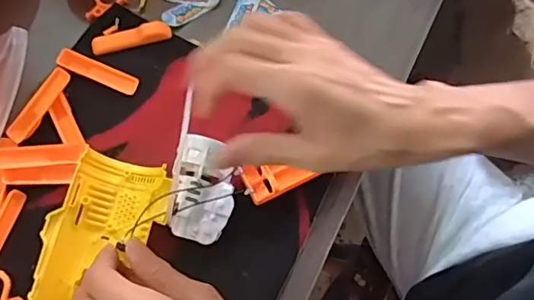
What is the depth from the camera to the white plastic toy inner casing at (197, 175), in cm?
35.6
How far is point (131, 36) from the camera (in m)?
0.416
